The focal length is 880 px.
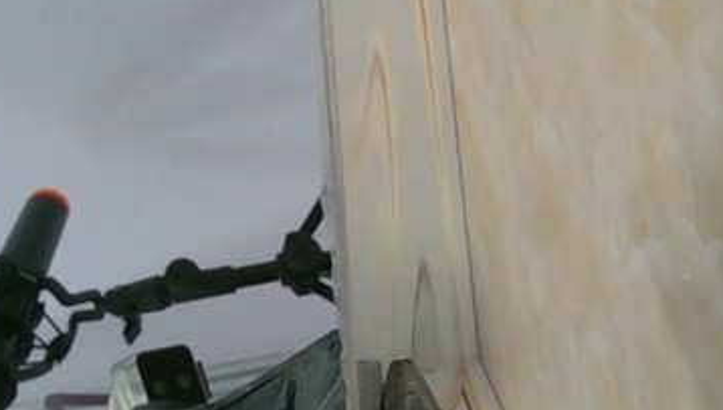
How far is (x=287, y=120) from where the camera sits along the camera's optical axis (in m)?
0.732

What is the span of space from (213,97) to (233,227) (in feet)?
0.597

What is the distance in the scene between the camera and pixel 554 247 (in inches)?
9.81

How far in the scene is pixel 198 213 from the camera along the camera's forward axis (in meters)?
0.819

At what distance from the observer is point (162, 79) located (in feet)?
2.199

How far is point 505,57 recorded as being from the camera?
0.268 m

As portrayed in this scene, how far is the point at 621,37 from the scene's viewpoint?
17.2 centimetres

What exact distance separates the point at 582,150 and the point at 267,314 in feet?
2.732

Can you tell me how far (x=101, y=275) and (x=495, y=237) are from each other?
24.88 inches

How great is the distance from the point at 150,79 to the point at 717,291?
1.893 ft

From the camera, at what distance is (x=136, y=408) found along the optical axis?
1.345ft

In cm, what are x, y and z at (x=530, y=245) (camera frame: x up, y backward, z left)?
(-1.3, -27.5, -5.4)

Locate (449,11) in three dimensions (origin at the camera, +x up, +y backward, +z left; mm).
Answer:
(76, -349, -35)

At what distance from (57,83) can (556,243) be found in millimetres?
504

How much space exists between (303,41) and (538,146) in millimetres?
433

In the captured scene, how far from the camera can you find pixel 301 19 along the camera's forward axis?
2.095ft

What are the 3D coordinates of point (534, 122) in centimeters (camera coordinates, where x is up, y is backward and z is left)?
(2.3, -24.7, -4.9)

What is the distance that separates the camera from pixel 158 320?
38.60 inches
